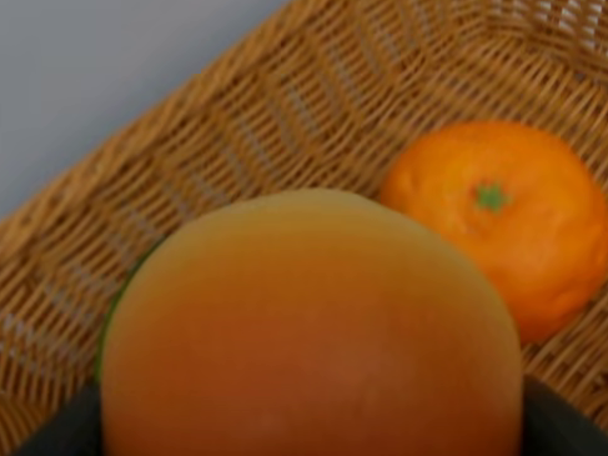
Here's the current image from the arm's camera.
Operator: What's the distance to pixel (211, 412) from the camera position?
A) 40in
B) 4in
C) 8in
D) 18in
Robot: B) 4in
Operator: Kindly provide the distance between pixel (56, 74) and pixel (392, 1).
A) 5in
B) 1in
C) 3in
D) 10in
Robot: A) 5in
Operator: Pixel (65, 382) is how far from the camera?
A) 10in
B) 22in
C) 5in
D) 2in
Robot: A) 10in
Operator: In this picture, how far from the camera is pixel (56, 74)?
A) 24in
B) 35in
C) 11in
D) 16in
Robot: C) 11in
Operator: Is it pixel (392, 1) or pixel (54, 242) that's farther from the camera?
A) pixel (392, 1)
B) pixel (54, 242)
Robot: A) pixel (392, 1)
Operator: Which sits closer to the camera, pixel (451, 397) or pixel (144, 143), in this frame?
A) pixel (144, 143)
B) pixel (451, 397)
Robot: B) pixel (451, 397)
